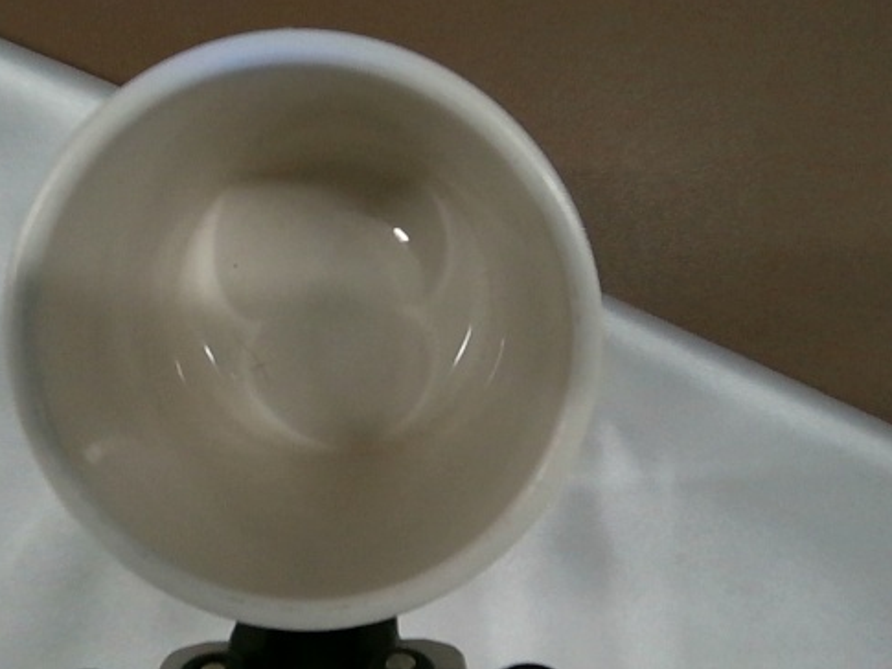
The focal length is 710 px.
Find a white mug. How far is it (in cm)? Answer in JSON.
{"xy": [306, 309], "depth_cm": 18.5}
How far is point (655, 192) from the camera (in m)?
0.227
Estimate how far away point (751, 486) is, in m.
0.234
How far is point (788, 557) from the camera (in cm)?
23.7
